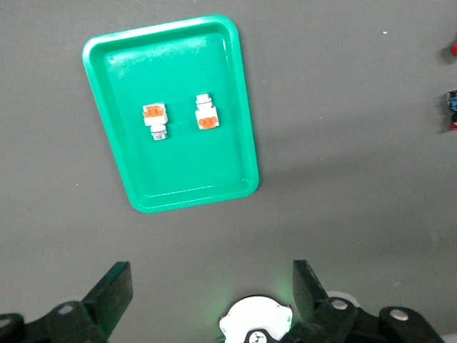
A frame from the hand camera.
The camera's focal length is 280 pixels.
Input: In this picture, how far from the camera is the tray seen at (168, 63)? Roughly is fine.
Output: That's 19 in.
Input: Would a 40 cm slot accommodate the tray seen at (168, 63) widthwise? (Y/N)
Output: Y
